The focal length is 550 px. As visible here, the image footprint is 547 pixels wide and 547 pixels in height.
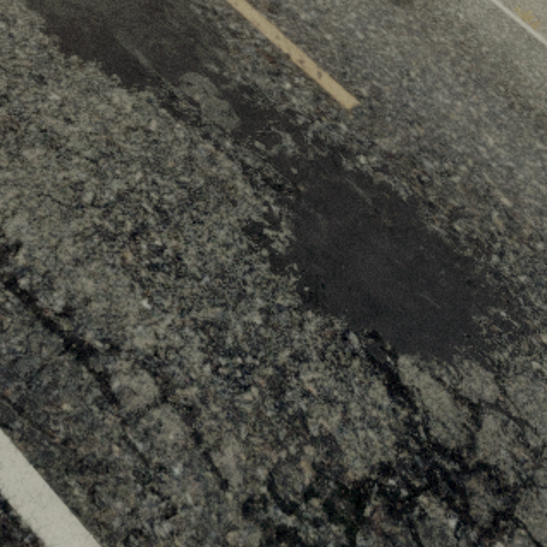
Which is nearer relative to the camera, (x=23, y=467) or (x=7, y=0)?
(x=23, y=467)

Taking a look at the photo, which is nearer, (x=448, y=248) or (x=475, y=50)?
(x=448, y=248)

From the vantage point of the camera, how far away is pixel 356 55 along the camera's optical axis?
199 inches

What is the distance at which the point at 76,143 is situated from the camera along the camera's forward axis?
358 centimetres

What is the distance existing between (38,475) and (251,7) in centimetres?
411

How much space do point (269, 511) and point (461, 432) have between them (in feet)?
4.48

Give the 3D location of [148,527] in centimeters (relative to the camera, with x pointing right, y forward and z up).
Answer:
(-62, 278, -124)

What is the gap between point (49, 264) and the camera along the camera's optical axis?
3.17 m

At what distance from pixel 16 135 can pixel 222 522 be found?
264 cm

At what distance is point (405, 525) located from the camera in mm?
3181

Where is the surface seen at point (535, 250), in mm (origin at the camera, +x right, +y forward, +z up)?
(2168, 4598, 207)

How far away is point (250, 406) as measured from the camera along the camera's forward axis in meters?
3.19

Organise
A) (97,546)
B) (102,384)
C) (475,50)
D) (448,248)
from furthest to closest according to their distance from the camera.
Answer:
(475,50) → (448,248) → (102,384) → (97,546)

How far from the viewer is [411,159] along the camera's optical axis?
15.1ft

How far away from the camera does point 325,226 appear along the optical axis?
3952 millimetres

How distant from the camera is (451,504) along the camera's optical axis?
3.32 m

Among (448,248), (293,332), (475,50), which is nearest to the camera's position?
(293,332)

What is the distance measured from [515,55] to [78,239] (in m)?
5.40

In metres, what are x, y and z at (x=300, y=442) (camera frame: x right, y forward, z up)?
(0.15, 3.19, -0.95)

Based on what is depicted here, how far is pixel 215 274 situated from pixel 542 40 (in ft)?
18.8

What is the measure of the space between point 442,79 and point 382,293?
2.71m

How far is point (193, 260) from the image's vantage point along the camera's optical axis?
3.48 m

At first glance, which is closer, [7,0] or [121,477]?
[121,477]
